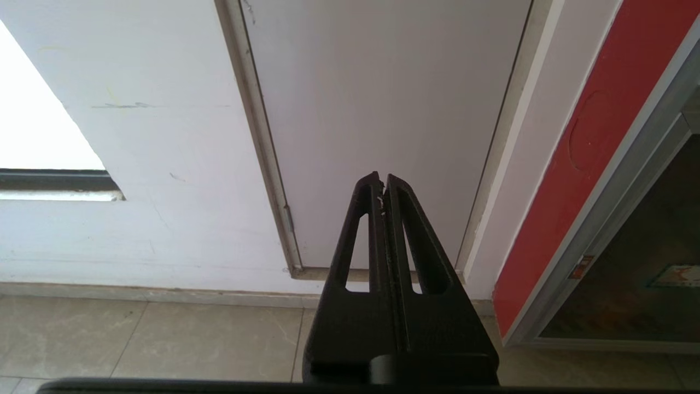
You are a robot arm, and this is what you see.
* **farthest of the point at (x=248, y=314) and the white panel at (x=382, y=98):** The point at (x=248, y=314)
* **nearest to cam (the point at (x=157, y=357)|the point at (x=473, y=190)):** The point at (x=473, y=190)
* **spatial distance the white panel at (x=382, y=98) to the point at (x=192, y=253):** 78.5 cm
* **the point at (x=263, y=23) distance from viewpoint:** 66.3 cm
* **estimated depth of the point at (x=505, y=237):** 98.2 cm
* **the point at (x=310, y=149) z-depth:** 85.5 cm
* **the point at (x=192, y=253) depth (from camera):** 113.5 cm
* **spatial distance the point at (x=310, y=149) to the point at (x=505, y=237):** 57.1 cm
